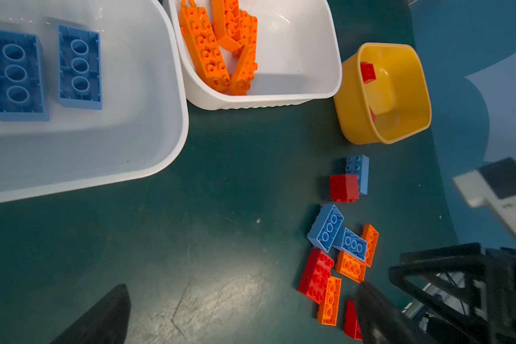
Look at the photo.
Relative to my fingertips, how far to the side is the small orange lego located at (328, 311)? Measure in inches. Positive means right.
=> +5.1
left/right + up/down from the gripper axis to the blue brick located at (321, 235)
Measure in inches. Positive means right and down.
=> (+4.6, +6.4)
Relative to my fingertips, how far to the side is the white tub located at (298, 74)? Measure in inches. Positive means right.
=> +3.7
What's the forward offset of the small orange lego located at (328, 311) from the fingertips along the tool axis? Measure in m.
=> 0.141
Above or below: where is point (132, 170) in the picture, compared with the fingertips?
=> above
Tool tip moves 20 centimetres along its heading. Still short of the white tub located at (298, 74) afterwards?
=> yep
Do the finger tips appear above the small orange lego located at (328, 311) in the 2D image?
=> yep
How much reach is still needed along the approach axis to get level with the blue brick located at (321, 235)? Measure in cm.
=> 18.4
